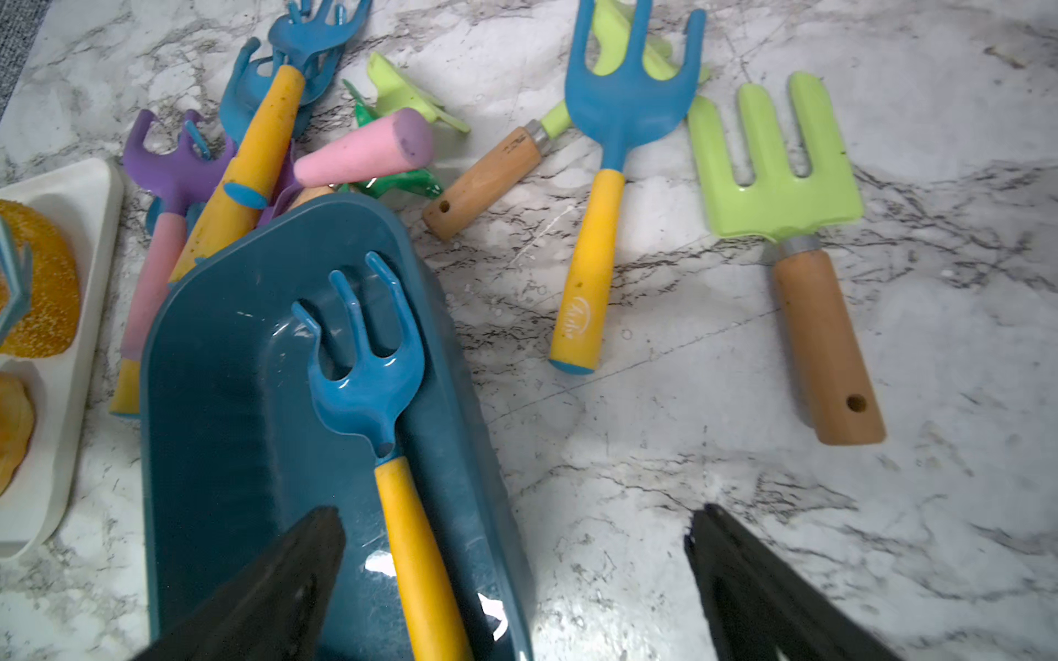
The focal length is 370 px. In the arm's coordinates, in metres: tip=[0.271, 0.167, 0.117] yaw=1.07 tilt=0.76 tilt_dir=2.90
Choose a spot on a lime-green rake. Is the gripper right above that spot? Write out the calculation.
Lime-green rake: pixel (784, 205)
Going straight down, the gripper lands at: (566, 479)
Error right in the image ≈ 0.118 m
Error up in the image ≈ 0.130 m
Image right, in the arm's axes = (cos(yaw), sin(yaw)) = (cos(1.07), sin(1.07)) = (0.480, 0.877)
Image up, in the arm's axes = (-sin(yaw), cos(yaw)) = (-0.877, 0.480)
Move = error right * image right + error up * image up = 0.118 * (0.480, 0.877) + 0.130 * (-0.877, 0.480) = (-0.057, 0.166) m
Goal = tip + move = (0.271, 0.167) + (-0.057, 0.166) = (0.214, 0.333) m
Length of the move = sqrt((-0.057)^2 + 0.166^2) = 0.176 m
Lined up (within 0.02 m)? 0.176 >= 0.02, so no
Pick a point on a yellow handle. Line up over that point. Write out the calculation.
Yellow handle: pixel (427, 600)
Going straight down, the gripper lands at: (566, 479)
Error right in the image ≈ -0.066 m
Error up in the image ≈ -0.051 m
Image right, in the arm's axes = (cos(yaw), sin(yaw)) = (cos(1.07), sin(1.07)) = (0.480, 0.877)
Image up, in the arm's axes = (-sin(yaw), cos(yaw)) = (-0.877, 0.480)
Move = error right * image right + error up * image up = -0.066 * (0.480, 0.877) + (-0.051) * (-0.877, 0.480) = (0.013, -0.082) m
Goal = tip + move = (0.271, 0.167) + (0.013, -0.082) = (0.284, 0.085) m
Length of the move = sqrt(0.013^2 + (-0.082)^2) = 0.083 m
Lined up before moving (within 0.02 m)? 0.083 >= 0.02, so no
